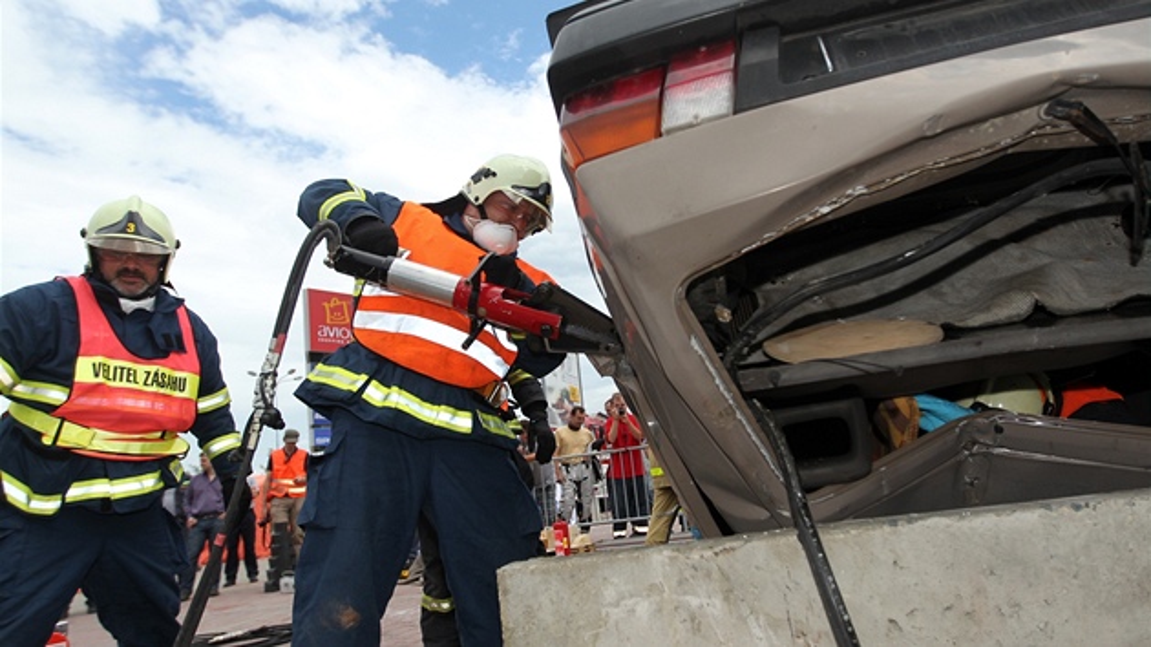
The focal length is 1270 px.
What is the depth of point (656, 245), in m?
1.889
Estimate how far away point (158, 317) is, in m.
3.478
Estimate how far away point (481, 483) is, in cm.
298.9
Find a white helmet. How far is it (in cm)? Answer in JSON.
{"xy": [132, 231], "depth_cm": 344.6}
